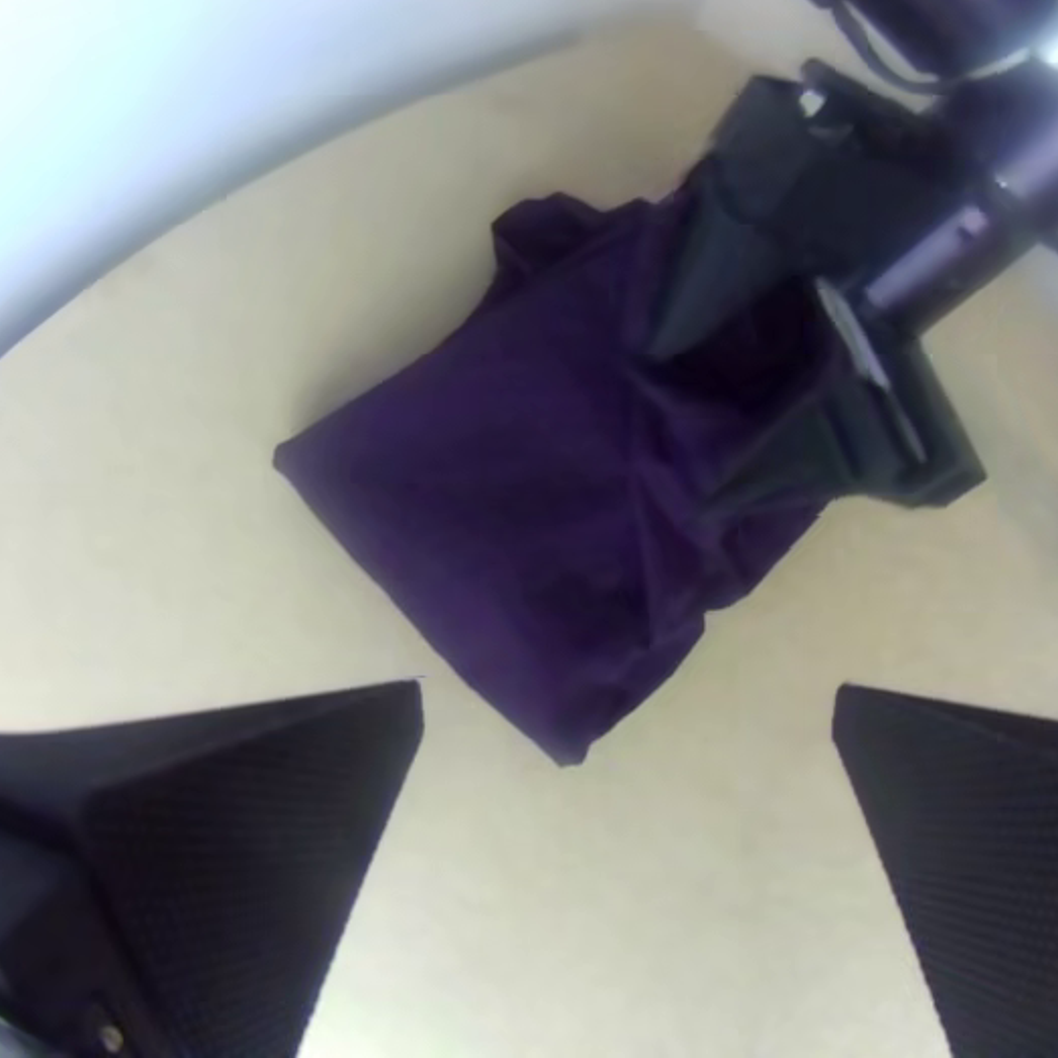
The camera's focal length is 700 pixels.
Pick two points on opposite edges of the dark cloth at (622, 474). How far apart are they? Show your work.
Actual size ≈ 18.9 cm
Edge pixels: (465, 323), (746, 594)
Size in the image = √((746 - 465)² + (594 - 323)²) = 390 px
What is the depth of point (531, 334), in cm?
30.9
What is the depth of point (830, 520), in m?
0.41
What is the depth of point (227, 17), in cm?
32.1
